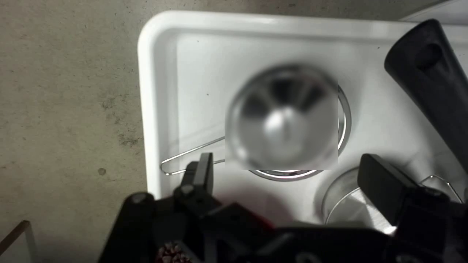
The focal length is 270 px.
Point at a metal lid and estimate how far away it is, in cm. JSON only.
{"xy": [283, 135], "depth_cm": 22.2}
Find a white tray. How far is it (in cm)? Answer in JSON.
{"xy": [148, 109], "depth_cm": 22.4}
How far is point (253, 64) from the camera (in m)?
0.228
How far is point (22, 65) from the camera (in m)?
1.056
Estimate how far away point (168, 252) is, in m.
0.266
